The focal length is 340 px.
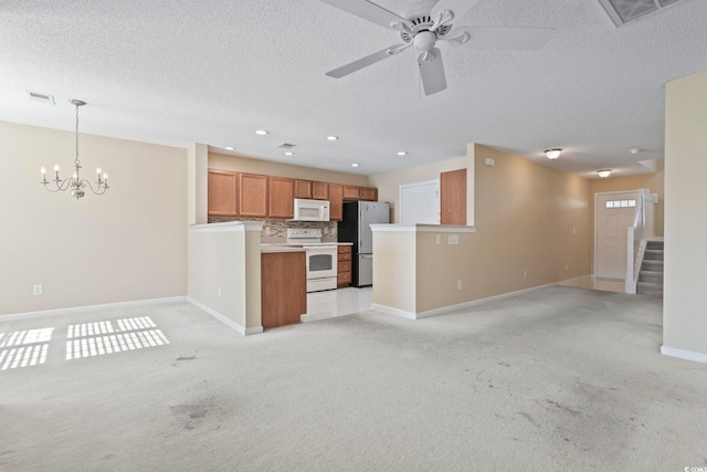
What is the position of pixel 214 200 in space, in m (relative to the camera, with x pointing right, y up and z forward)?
(-2.21, 0.56, 5.38)

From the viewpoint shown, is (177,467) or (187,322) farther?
(187,322)

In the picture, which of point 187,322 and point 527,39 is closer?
point 527,39

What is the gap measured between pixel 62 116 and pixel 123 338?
2628 millimetres

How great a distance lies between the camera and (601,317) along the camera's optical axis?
423cm

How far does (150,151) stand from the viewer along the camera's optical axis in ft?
16.5

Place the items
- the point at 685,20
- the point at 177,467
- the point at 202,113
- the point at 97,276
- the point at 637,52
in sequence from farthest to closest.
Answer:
the point at 97,276, the point at 202,113, the point at 637,52, the point at 685,20, the point at 177,467

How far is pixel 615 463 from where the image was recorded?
1.57 metres

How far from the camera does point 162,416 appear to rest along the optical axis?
198cm

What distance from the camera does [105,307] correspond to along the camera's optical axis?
4645 millimetres

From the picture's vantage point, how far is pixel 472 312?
4539mm

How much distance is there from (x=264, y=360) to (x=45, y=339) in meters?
2.35

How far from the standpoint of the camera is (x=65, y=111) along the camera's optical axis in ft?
12.0

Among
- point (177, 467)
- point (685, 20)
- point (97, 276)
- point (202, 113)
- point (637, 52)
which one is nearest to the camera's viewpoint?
point (177, 467)

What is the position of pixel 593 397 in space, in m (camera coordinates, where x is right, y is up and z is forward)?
(1.57, -1.05, 2.21)

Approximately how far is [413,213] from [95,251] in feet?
17.5

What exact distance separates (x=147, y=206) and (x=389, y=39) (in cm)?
432

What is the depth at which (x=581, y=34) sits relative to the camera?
2.22m

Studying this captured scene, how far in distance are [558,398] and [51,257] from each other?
5.65m

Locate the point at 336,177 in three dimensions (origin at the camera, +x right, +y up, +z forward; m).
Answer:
(-0.36, 1.25, 7.20)

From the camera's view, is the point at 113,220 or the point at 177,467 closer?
the point at 177,467

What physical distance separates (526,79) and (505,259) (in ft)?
10.8

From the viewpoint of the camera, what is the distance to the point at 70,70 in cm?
274
